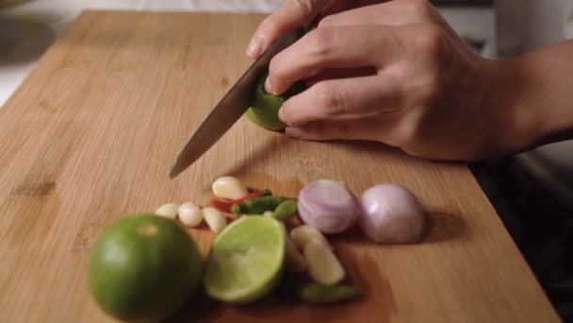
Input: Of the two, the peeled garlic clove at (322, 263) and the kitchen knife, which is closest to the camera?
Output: The peeled garlic clove
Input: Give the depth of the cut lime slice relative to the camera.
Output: ~32.2 centimetres
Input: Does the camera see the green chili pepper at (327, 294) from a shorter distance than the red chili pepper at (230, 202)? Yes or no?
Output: Yes
